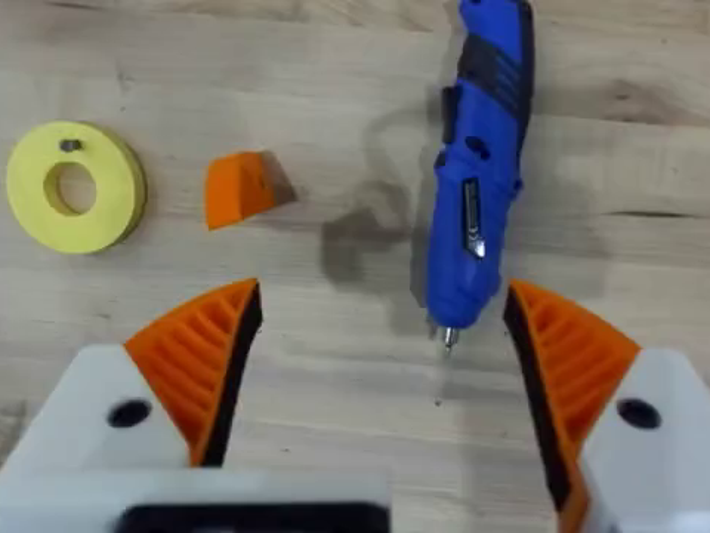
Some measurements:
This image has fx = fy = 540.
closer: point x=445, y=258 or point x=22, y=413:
Point x=445, y=258
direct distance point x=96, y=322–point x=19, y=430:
114 mm
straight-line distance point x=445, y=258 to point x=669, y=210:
162 mm
